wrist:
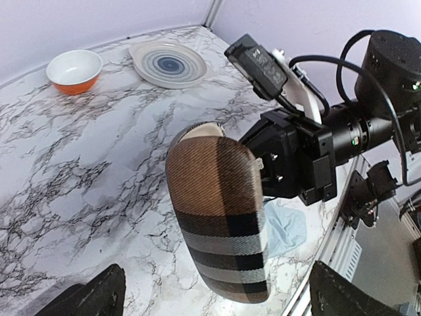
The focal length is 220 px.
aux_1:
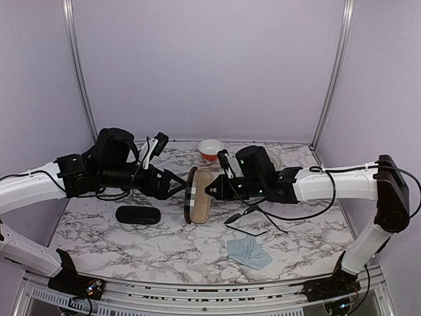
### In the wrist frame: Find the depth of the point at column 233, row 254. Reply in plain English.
About 5.3 in from the camera.

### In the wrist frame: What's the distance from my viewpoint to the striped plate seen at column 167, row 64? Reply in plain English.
Depth: 20.0 in.

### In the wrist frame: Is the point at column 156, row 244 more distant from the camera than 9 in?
Yes.

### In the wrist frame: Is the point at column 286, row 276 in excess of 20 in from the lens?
No.

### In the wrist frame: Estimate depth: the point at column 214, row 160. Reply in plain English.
Approximately 4.7 in.

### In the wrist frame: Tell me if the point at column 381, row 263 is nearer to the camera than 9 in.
No.

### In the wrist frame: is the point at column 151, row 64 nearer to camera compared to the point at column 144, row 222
No.

